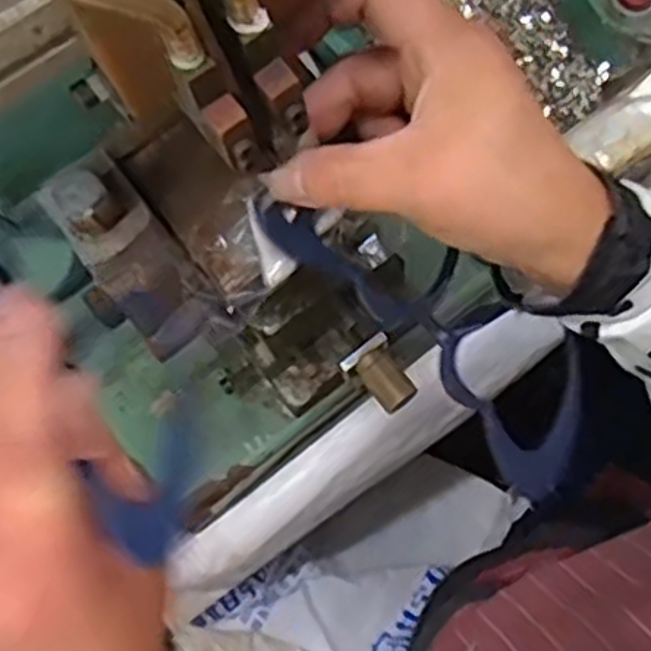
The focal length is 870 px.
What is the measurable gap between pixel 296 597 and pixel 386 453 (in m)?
0.113

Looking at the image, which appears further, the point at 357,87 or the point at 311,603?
the point at 311,603

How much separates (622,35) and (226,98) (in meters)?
0.300

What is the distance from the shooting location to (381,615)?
575mm

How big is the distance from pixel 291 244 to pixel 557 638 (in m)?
0.161

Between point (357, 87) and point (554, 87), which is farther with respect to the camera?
point (554, 87)

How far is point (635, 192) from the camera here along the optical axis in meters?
0.289

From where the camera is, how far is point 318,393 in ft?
1.369

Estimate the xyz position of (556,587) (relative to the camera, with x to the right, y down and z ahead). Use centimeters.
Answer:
(8.7, 9.7, 33.2)

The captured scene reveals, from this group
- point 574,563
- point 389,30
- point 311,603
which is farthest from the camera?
point 311,603

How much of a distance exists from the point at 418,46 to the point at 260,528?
0.290m

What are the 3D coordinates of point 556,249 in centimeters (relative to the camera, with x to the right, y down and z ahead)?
(7.3, -2.4, 26.9)

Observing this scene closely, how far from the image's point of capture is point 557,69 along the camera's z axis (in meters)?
0.460

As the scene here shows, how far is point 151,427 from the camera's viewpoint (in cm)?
44.0

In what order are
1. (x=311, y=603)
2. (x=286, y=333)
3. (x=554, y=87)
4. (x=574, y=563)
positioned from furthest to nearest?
1. (x=311, y=603)
2. (x=554, y=87)
3. (x=286, y=333)
4. (x=574, y=563)

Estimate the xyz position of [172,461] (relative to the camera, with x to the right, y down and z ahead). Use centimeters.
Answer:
(-7.3, 6.4, 43.5)

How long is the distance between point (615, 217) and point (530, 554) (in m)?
0.280

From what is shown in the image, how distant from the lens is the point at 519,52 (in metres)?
0.465

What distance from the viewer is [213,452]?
435 millimetres

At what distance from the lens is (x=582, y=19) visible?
1.505ft

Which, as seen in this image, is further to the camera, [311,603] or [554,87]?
[311,603]

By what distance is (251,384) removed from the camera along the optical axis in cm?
44.3

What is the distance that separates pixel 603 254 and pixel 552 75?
0.223m
